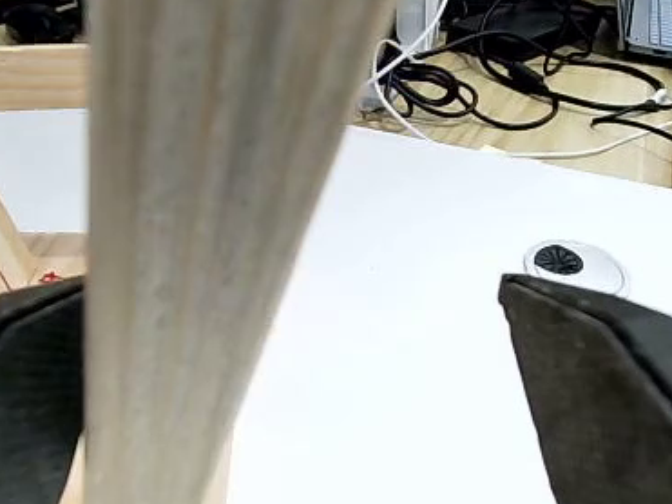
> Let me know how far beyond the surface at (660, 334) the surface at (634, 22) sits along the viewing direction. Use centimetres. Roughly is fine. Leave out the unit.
64
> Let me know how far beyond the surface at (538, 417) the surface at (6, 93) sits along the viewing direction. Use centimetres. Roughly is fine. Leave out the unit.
13
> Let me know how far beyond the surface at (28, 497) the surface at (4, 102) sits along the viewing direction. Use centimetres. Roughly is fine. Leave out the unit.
15
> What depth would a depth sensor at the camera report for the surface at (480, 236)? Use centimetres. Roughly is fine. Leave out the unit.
36
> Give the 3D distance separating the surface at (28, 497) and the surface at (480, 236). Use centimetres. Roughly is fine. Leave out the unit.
32
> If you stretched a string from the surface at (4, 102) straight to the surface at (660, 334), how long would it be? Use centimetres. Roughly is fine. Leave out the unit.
24
